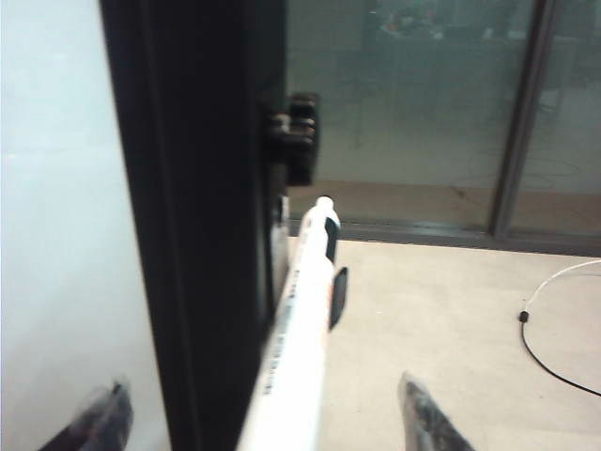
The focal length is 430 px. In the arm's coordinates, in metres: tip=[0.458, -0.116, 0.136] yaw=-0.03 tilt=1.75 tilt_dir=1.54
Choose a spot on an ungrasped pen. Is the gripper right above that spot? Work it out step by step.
Ungrasped pen: at (300, 320)
Spot straight below the gripper: (265, 390)
Error right in the image ≈ 0.007 m
Error up in the image ≈ 0.018 m
Image right, in the arm's axes = (cos(yaw), sin(yaw)) = (cos(-0.03), sin(-0.03)) = (1.000, -0.030)
Image up, in the arm's axes = (-sin(yaw), cos(yaw)) = (0.030, 1.000)
Move = error right × image right + error up × image up = 0.007 × (1.000, -0.030) + 0.018 × (0.030, 1.000) = (0.008, 0.018) m
Target = tip + move = (0.458, -0.116) + (0.008, 0.018) = (0.466, -0.098) m
Distance to move = √(0.008² + 0.018²) = 0.01970 m
Lined up (within 0.02 m)? 0.01970 < 0.02, so yes
